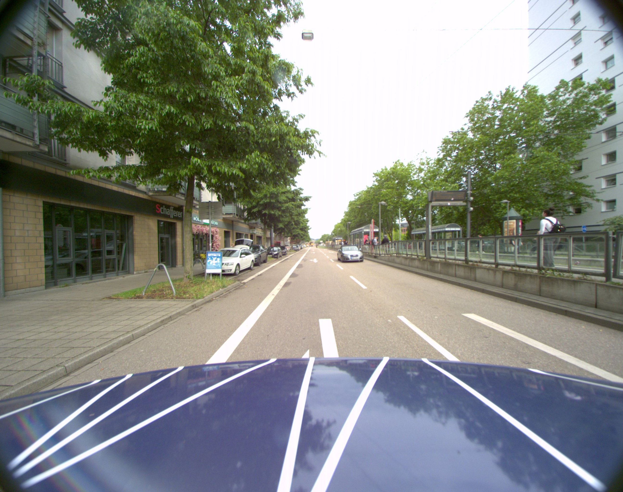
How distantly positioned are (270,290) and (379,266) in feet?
30.0

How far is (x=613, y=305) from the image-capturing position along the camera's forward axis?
3.81 metres

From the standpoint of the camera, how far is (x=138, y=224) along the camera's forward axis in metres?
11.3

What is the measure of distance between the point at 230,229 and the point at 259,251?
7.86m

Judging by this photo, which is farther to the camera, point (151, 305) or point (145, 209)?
point (145, 209)

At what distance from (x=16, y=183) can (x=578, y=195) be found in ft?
142

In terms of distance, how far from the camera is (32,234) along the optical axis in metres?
6.99

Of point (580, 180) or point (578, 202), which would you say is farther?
point (580, 180)

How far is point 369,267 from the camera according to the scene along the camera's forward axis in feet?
47.5

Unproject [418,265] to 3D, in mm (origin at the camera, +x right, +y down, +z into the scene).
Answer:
(5292, 870, 10970)

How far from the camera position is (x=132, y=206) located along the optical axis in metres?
10.7

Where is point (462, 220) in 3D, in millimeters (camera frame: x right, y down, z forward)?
(26211, -4951, 38407)

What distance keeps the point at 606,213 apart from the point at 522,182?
1079 centimetres

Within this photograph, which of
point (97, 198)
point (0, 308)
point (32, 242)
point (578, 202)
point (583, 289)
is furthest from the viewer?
point (578, 202)

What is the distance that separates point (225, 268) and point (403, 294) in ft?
27.8

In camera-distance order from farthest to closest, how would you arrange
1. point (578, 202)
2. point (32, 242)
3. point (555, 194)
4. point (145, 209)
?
point (555, 194) → point (578, 202) → point (145, 209) → point (32, 242)

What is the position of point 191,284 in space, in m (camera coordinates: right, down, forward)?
(-4.41, 1.30, 7.97)

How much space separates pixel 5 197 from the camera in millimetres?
6394

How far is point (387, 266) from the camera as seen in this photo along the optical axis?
46.1ft

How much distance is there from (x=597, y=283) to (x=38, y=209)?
14.8 metres

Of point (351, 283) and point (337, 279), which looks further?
point (337, 279)

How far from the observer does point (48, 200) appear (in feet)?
24.0

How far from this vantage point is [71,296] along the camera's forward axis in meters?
7.05
